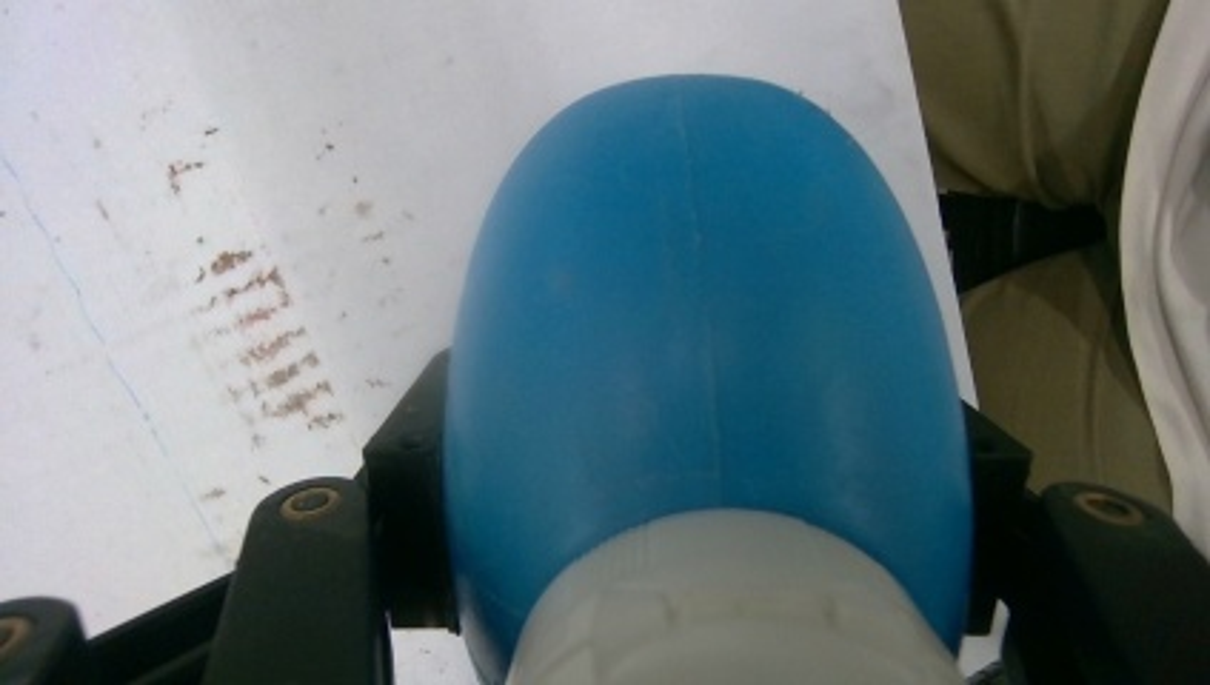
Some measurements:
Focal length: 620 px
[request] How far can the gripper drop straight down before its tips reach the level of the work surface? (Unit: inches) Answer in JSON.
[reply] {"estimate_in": 4.5}
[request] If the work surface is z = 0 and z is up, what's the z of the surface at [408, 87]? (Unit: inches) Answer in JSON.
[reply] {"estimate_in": 0.0}
